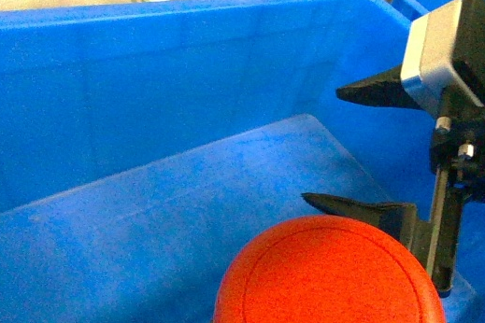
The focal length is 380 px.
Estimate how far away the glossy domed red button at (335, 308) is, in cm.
6.5
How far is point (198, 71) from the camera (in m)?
0.310
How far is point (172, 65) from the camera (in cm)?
28.7
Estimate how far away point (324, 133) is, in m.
0.471
